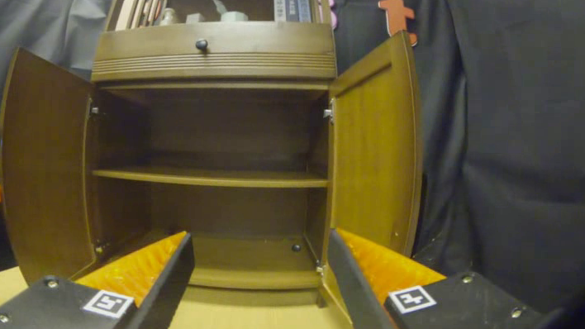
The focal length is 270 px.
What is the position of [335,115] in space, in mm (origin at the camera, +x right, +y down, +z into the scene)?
(93, -115, 546)

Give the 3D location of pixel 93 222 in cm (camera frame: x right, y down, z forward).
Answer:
(-45.4, 17.9, 48.4)

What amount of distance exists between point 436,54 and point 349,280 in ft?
4.383

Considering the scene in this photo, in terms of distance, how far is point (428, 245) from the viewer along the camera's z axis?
3.675ft

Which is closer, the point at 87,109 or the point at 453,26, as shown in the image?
the point at 87,109

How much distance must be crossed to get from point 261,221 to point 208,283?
0.369 meters

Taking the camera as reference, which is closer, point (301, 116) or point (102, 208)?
point (102, 208)

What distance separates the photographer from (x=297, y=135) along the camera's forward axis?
0.916m

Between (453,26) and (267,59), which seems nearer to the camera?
(267,59)

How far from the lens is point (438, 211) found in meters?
1.115

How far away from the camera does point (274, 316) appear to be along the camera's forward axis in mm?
590

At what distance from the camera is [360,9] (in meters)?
1.011

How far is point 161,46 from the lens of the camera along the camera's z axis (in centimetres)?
46.5

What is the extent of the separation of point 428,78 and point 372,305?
124.7 centimetres

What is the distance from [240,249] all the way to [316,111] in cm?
56.2

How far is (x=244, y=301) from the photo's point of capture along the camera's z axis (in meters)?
0.650

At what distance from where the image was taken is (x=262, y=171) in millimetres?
808
